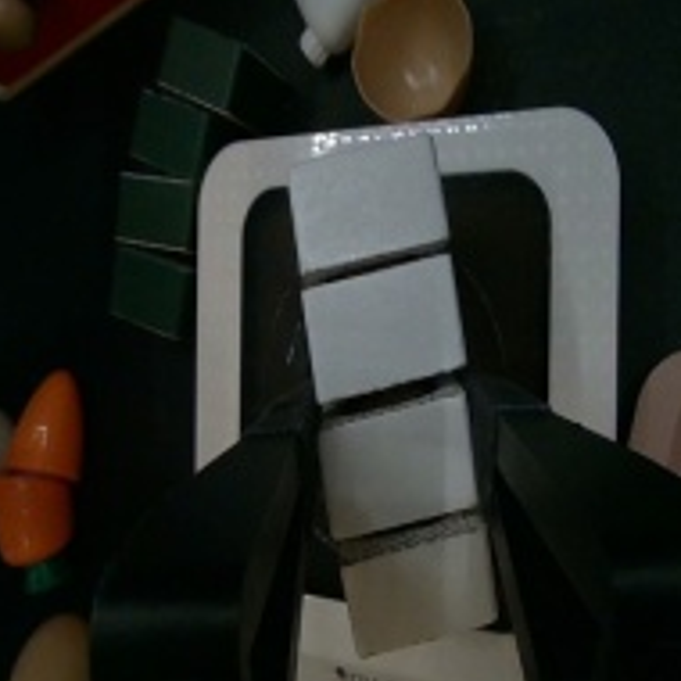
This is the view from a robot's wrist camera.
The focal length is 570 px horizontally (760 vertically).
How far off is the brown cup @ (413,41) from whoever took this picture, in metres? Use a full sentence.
The camera sees the brown cup @ (413,41) at a depth of 0.217 metres.

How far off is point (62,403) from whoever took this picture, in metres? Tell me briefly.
The camera sees point (62,403) at a depth of 0.305 metres.

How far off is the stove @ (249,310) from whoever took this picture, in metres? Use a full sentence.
The camera sees the stove @ (249,310) at a depth of 0.233 metres.

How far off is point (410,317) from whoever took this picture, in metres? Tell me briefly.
The camera sees point (410,317) at a depth of 0.130 metres.

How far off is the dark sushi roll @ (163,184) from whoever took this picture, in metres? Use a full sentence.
The camera sees the dark sushi roll @ (163,184) at a depth of 0.248 metres.

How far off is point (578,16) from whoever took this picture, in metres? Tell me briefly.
The camera sees point (578,16) at a depth of 0.206 metres.

